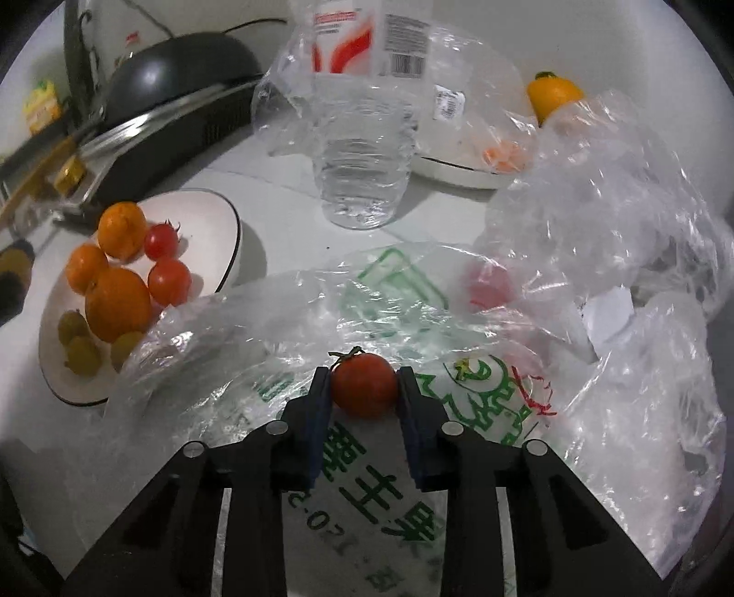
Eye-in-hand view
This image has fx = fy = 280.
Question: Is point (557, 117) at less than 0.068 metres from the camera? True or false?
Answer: False

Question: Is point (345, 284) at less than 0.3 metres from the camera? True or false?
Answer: True

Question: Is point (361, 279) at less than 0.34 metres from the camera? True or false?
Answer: True

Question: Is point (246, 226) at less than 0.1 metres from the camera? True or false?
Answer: False

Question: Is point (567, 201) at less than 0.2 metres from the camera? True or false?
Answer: True

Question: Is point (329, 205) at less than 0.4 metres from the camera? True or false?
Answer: True

